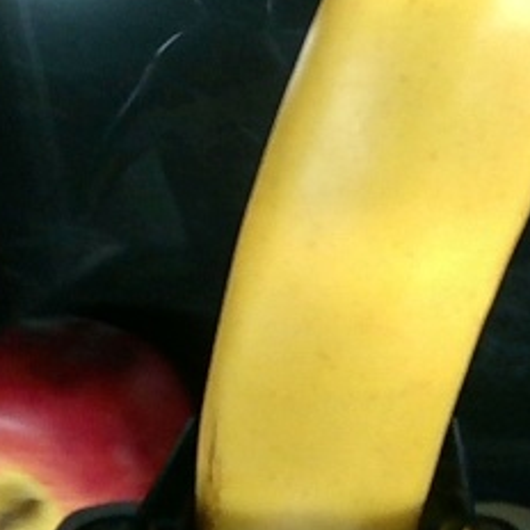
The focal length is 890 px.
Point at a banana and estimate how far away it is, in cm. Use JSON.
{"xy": [437, 78], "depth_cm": 10.0}
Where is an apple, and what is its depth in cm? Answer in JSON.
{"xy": [60, 416], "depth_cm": 20.4}
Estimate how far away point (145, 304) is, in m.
0.266
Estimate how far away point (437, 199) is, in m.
0.103
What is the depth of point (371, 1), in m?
0.103
